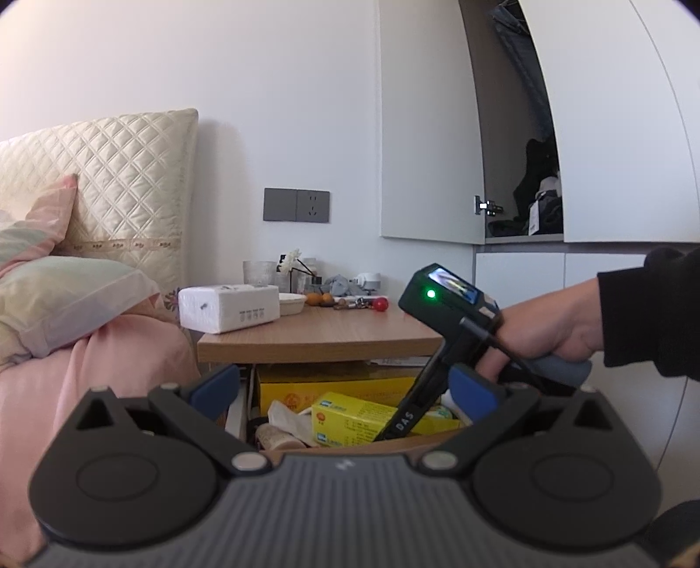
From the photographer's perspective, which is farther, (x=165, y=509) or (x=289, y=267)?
(x=289, y=267)

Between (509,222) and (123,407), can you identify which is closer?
(123,407)

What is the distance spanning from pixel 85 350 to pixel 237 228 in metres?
0.55

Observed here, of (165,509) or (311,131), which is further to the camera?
(311,131)

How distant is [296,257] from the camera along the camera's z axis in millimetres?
735

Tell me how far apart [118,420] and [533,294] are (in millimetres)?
860

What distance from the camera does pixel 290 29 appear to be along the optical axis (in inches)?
29.65

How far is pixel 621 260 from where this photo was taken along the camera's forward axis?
473 millimetres

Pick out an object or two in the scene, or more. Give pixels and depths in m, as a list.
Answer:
- open door [434, 131]: 0.881 m
- white tissue box [230, 306]: 0.412 m

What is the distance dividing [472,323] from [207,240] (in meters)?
0.72

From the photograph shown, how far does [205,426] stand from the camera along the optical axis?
0.07 meters

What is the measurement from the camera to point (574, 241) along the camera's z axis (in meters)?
0.59

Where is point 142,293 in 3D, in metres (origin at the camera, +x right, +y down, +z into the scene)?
(-0.332, 0.005, 0.449)

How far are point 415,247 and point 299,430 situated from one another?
691mm

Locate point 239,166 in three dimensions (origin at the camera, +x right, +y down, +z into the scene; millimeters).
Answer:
(-282, -324, 772)

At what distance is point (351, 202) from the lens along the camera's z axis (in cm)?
86.4

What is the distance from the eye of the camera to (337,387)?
418mm

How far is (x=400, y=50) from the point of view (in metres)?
0.83
